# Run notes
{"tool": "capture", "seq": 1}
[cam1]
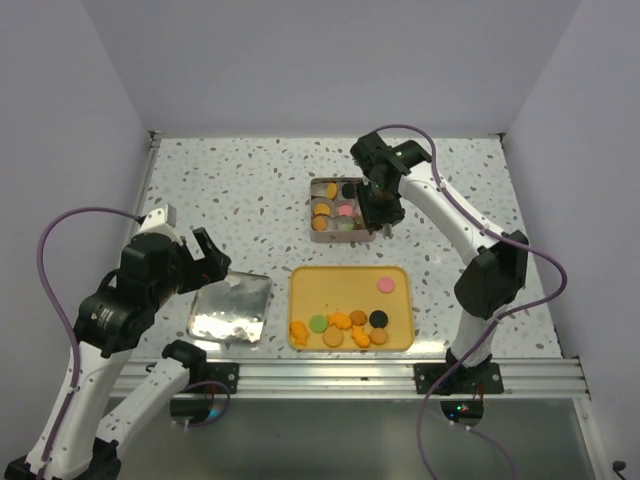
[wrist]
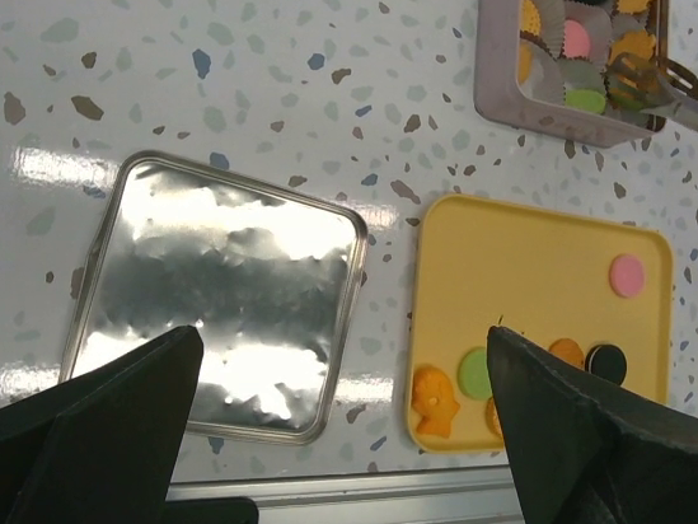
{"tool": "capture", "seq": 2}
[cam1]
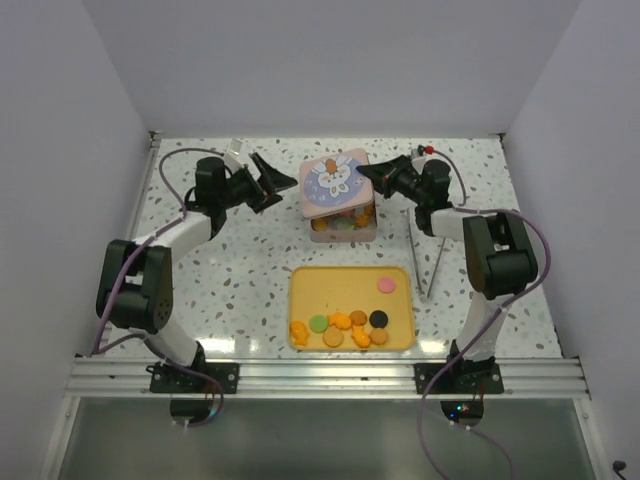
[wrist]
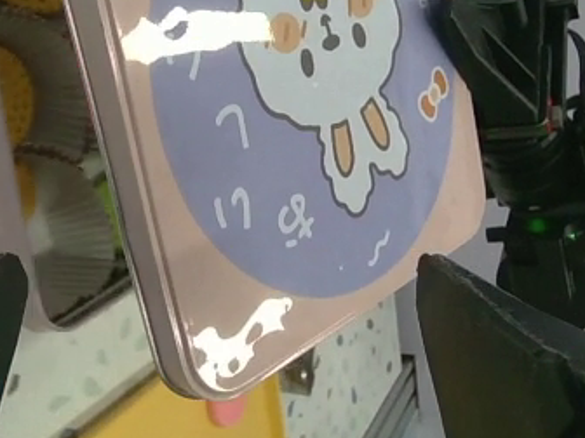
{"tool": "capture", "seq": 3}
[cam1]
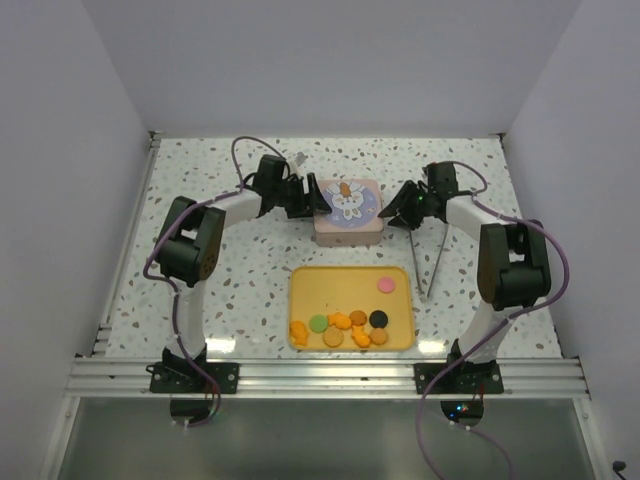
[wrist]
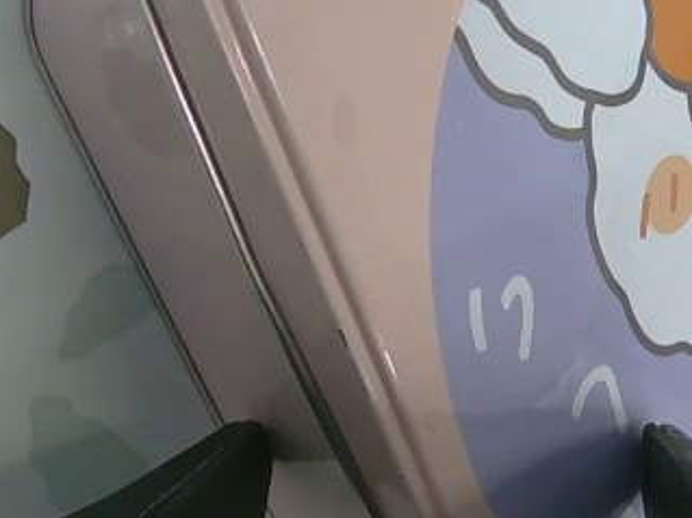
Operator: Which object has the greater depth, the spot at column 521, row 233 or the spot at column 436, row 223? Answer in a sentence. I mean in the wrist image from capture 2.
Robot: Seen from the camera, of the spot at column 521, row 233 and the spot at column 436, row 223 the further one is the spot at column 521, row 233.
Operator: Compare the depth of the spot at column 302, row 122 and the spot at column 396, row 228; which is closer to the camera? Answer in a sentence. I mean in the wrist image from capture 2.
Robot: Comparing how far the spot at column 302, row 122 and the spot at column 396, row 228 are from the camera, the nearer is the spot at column 302, row 122.
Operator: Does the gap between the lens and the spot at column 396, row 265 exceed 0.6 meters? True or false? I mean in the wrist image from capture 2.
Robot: False
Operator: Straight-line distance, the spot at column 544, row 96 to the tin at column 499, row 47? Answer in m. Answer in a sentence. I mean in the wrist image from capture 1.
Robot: A straight line from the spot at column 544, row 96 to the tin at column 499, row 47 would be 0.071 meters long.
